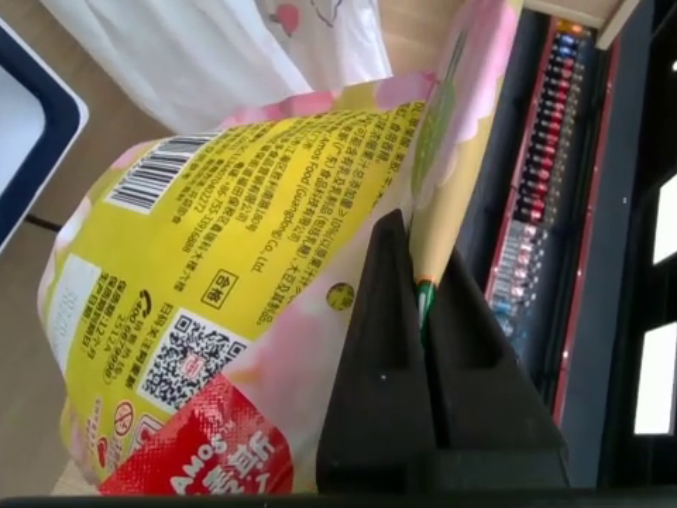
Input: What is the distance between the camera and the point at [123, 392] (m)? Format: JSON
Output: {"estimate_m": 0.12}
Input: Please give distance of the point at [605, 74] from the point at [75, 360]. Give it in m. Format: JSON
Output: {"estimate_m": 2.46}
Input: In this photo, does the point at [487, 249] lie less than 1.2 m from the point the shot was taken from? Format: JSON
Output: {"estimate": false}
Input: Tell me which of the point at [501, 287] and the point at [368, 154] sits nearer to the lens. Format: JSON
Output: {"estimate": "point at [368, 154]"}
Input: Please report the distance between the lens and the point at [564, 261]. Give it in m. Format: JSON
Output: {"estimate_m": 1.82}
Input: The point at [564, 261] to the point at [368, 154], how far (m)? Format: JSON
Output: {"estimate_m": 1.92}
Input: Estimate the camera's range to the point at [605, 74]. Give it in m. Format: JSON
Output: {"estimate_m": 2.05}
